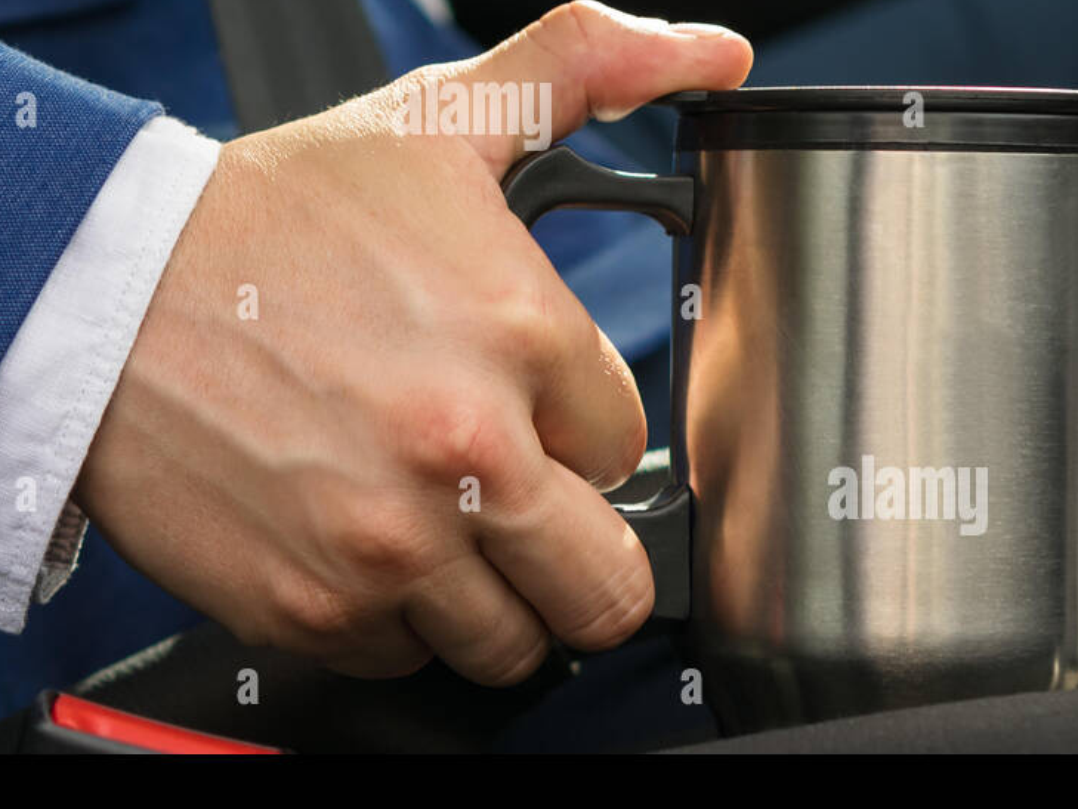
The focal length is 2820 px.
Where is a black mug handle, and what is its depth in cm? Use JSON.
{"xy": [675, 213], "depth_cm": 52.6}
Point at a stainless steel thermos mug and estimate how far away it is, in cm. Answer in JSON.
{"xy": [893, 388], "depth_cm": 49.9}
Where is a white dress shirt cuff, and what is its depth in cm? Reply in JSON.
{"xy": [59, 386], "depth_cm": 52.2}
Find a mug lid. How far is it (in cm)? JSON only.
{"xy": [901, 99], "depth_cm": 49.3}
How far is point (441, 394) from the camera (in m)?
0.517
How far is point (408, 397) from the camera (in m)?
0.519
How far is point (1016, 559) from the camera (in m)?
0.503
